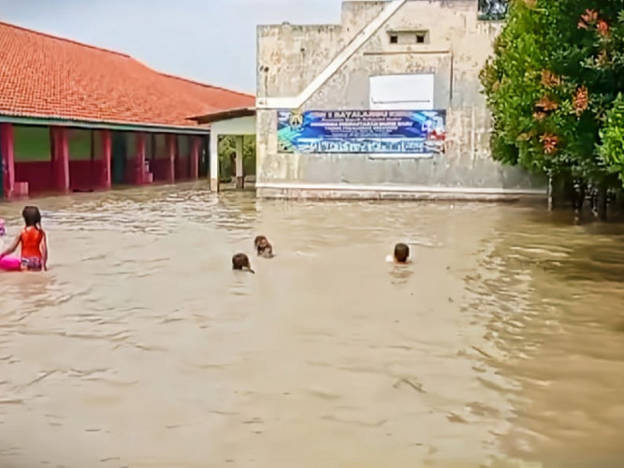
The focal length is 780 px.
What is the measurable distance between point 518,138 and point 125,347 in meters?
10.6

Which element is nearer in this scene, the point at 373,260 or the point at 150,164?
the point at 373,260

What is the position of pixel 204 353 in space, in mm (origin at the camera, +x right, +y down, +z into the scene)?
(-946, 1049, 6843)

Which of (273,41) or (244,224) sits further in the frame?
(273,41)

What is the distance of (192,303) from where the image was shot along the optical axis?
8.92 metres

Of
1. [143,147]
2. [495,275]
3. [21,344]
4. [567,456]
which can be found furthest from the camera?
[143,147]

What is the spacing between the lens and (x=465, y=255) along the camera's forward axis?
12845mm

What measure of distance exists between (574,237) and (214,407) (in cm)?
1132

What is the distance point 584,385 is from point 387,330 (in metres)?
2.18

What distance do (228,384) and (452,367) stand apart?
187 cm

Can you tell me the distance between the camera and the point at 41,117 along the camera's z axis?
23479 millimetres

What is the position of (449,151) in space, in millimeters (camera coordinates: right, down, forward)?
(4250, -2559, 24049)

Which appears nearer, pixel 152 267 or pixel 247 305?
pixel 247 305

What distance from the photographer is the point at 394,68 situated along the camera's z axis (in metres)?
24.0

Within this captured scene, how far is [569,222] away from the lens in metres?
17.9

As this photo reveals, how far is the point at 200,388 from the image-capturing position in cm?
585

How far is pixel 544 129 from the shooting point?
528 inches

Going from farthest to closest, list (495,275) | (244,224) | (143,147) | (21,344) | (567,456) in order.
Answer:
(143,147) > (244,224) > (495,275) > (21,344) > (567,456)

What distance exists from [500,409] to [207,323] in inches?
139

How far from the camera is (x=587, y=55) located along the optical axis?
988cm

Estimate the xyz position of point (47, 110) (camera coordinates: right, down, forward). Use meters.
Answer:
(-8.26, -3.84, 24.28)

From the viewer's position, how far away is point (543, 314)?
8.37 meters

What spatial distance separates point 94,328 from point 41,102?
1885 centimetres
